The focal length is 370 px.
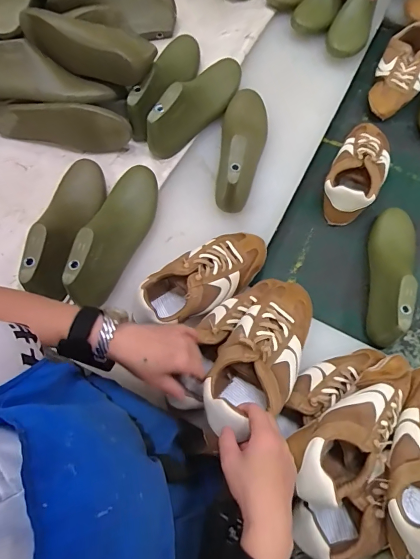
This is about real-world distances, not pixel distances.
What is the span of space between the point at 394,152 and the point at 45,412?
2.877 feet

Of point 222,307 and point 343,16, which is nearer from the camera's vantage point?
point 222,307

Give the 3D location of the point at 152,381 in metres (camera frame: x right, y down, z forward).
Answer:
(-0.068, 0.121, 0.439)

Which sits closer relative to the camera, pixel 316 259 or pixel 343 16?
pixel 316 259

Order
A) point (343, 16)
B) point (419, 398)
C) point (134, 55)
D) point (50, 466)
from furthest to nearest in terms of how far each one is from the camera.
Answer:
1. point (343, 16)
2. point (134, 55)
3. point (419, 398)
4. point (50, 466)

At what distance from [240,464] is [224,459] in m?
0.020

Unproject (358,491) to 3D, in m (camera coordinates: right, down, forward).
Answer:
(0.193, 0.276, 0.480)

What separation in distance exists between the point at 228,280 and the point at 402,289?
0.285 meters

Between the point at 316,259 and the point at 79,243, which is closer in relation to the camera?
the point at 79,243

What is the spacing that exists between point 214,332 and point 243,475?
216mm

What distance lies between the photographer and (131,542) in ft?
0.799

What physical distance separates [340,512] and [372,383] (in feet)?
0.637

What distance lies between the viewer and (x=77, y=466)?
226 millimetres

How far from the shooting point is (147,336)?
432mm

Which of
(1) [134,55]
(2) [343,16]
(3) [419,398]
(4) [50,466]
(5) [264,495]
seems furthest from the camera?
(2) [343,16]

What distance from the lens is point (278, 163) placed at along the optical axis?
0.759m

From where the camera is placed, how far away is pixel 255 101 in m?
0.715

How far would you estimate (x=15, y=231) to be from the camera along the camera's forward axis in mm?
675

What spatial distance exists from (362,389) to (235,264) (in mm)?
261

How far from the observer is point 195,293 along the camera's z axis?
21.90 inches

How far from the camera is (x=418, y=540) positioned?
416 millimetres

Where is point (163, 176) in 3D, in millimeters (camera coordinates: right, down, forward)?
(-90, -201, 719)

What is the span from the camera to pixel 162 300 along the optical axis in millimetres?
624
